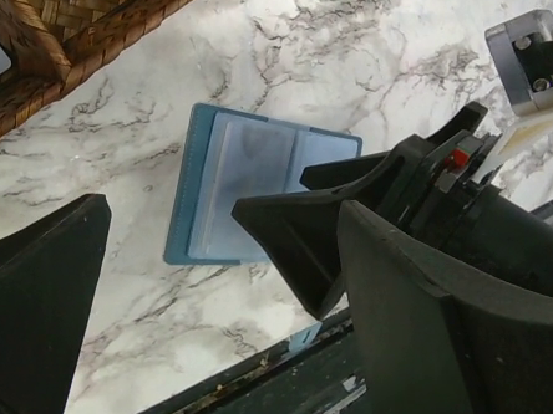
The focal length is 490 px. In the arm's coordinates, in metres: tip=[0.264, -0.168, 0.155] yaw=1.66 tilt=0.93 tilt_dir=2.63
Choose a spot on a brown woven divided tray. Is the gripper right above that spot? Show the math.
Brown woven divided tray: at (49, 39)
Going straight down, the gripper lands at: (67, 154)
Gap right in the picture: about -0.030 m
Gap up in the picture: about 0.054 m
Picture right, in the arm's axes = (cos(yaw), sin(yaw)) = (cos(1.66), sin(1.66)) = (-0.089, 0.996)
Picture up, in the arm's axes = (-sin(yaw), cos(yaw)) = (-0.996, -0.089)
Move = gap right * picture right + gap up * picture up = -0.030 * (-0.089, 0.996) + 0.054 * (-0.996, -0.089) = (-0.051, -0.035) m
Target = tip + move = (0.264, -0.168) + (-0.051, -0.035) = (0.213, -0.203) m
Distance to move = sqrt((-0.051)^2 + (-0.035)^2) = 0.062 m
Lined up (within 0.02 m)? 0.062 >= 0.02, so no
